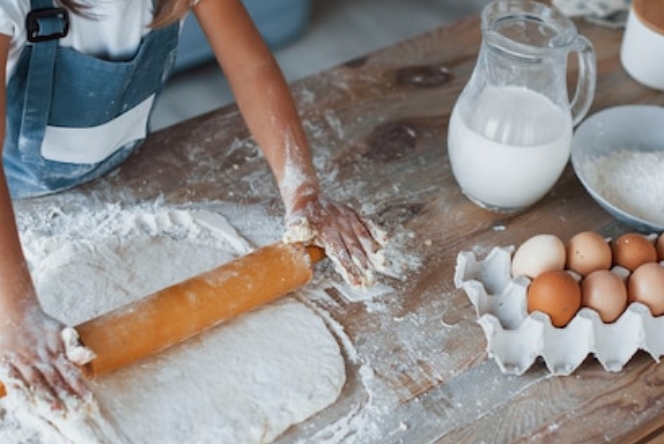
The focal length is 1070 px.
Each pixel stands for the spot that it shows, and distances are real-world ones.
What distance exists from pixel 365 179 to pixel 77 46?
37 centimetres

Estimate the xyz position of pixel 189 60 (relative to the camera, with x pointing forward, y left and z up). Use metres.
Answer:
(2.59, 0.34, 0.39)

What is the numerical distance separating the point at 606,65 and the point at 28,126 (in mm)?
805

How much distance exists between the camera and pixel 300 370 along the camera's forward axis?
1058 mm

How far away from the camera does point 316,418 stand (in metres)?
1.02

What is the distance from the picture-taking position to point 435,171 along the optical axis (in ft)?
4.35

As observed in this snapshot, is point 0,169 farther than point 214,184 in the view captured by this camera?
No

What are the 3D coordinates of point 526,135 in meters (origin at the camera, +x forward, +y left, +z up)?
(1.20, -0.22, 0.10)

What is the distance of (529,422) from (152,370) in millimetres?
368

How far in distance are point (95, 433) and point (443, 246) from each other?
0.45 meters

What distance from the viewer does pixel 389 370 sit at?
107 centimetres

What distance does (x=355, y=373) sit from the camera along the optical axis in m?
1.07

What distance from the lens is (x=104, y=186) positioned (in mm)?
1263

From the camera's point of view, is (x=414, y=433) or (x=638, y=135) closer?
(x=414, y=433)

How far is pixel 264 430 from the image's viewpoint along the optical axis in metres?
1.00

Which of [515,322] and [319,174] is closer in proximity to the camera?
[515,322]

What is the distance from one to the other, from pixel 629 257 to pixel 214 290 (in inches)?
17.2

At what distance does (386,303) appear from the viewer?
115cm

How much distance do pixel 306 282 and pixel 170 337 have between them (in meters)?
0.17

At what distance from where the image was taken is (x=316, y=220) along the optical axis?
117cm

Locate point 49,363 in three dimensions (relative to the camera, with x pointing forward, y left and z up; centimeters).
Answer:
(97, 25, -13)
